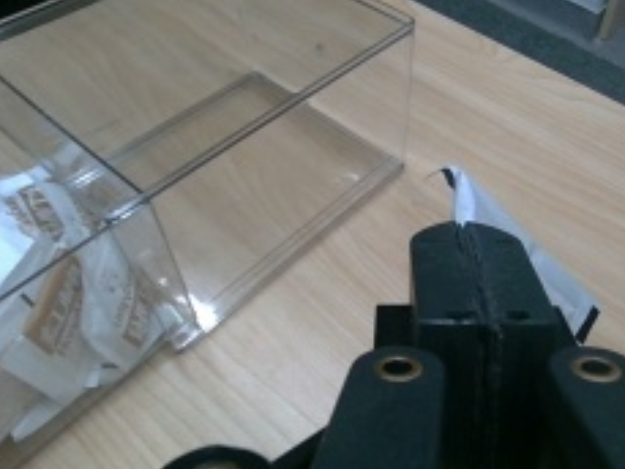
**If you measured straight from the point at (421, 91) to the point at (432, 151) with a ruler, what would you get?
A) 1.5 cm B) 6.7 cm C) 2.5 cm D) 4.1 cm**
B

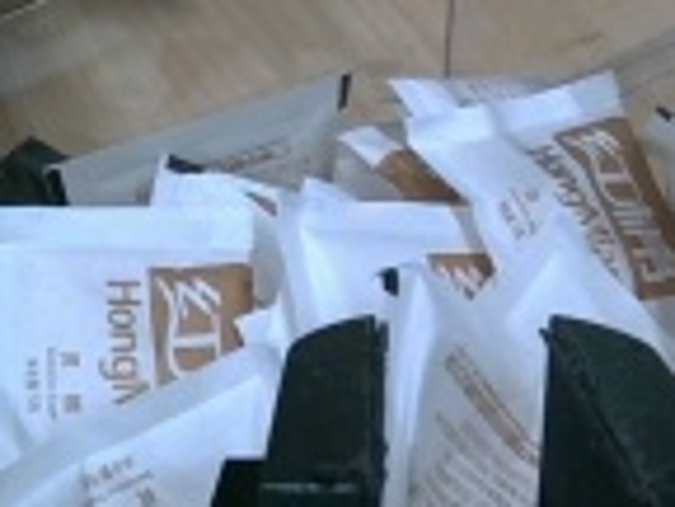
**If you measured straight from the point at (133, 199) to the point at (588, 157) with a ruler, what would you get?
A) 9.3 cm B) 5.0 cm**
A

